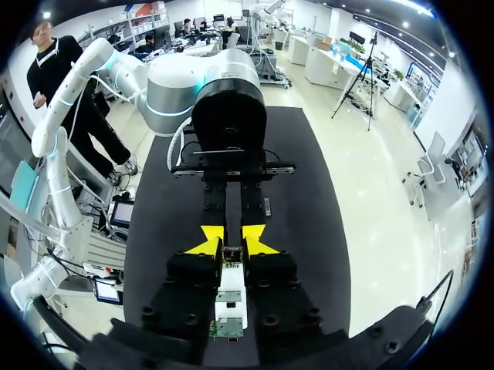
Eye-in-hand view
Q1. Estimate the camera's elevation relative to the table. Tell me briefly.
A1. It's 44.0 centimetres up.

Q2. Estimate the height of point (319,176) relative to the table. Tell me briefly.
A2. Its height is 0.0 centimetres.

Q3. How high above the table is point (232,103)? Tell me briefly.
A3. It's 37.0 centimetres up.

